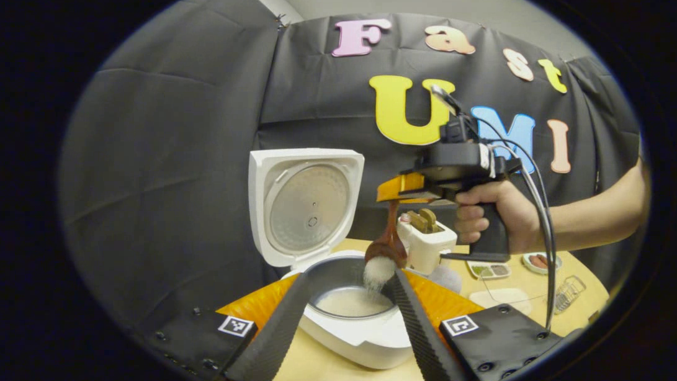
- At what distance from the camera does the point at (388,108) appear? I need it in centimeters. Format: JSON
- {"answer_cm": 73.1}
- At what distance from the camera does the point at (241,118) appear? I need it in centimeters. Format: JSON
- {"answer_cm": 73.2}
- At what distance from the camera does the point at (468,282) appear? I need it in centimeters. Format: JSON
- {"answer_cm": 50.7}
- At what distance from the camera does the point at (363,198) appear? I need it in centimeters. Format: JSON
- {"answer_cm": 83.5}
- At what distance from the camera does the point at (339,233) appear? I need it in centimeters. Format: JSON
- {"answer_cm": 49.6}
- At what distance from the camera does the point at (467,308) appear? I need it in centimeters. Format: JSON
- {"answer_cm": 7.1}
